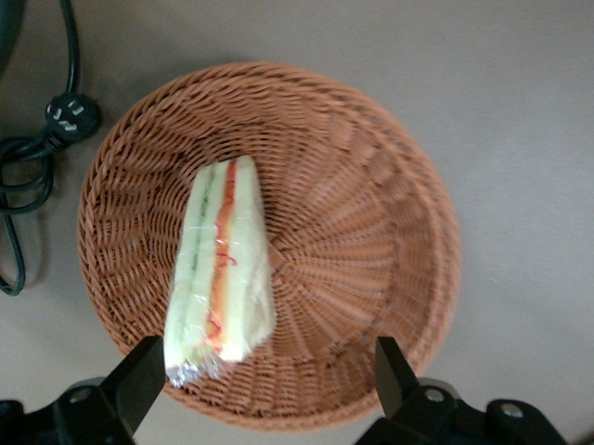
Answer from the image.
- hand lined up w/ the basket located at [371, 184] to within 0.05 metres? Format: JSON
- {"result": false}
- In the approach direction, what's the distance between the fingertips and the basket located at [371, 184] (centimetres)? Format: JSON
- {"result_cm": 13.1}
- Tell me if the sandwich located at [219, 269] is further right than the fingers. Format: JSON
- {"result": false}
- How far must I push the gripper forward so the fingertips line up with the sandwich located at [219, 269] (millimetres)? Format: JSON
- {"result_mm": 70}
